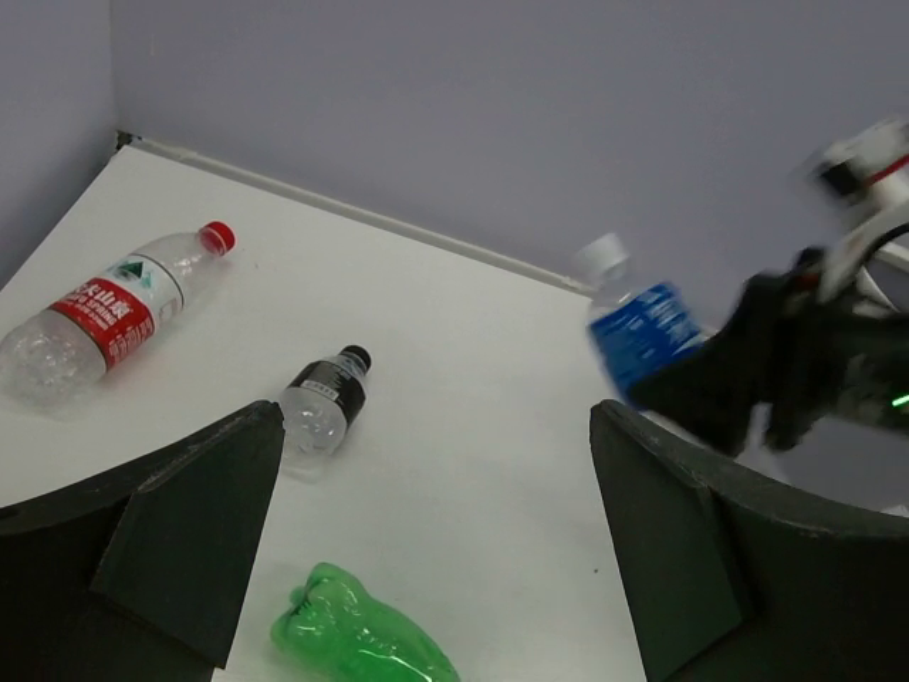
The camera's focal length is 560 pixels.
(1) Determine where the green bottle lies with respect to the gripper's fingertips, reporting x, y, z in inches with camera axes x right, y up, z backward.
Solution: (-2.5, -6.2, -7.3)
